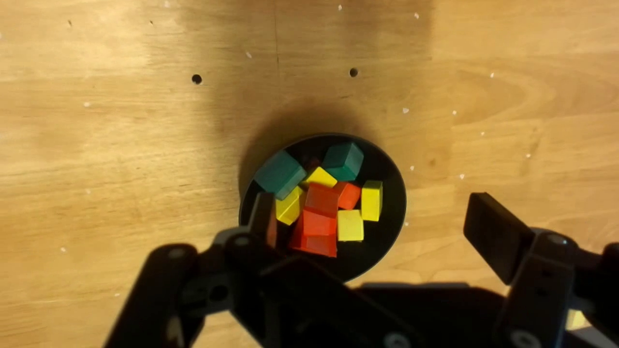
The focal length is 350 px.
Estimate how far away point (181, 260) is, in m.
0.102
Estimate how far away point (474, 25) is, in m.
0.382
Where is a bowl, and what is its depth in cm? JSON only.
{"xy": [360, 254], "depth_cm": 40.1}
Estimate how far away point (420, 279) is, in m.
0.489
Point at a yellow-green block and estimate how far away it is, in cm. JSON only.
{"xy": [288, 207], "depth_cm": 36.8}
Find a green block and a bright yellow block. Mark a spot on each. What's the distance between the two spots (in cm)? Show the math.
Green block: pixel (342, 161), depth: about 35.7 cm
Bright yellow block: pixel (373, 187), depth: about 37.5 cm
Offset across the image: about 4.3 cm
Depth offset = 37.5 - 35.7 = 1.8 cm
Distance = sqrt(offset across the image^2 + depth offset^2) = sqrt(4.3^2 + 1.8^2) = 4.7 cm
